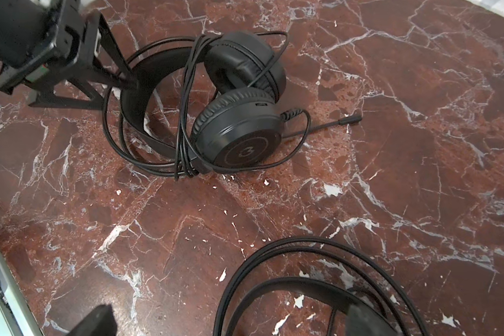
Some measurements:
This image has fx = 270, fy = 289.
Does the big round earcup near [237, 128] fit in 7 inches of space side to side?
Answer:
yes
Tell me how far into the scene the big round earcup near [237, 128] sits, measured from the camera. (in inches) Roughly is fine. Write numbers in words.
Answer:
ten inches
